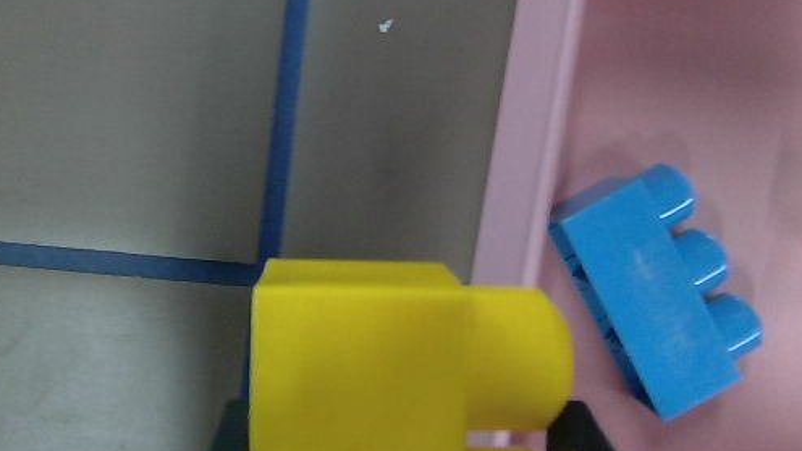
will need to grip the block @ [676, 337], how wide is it About 2.4in
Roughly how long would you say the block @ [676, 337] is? About 3.8in
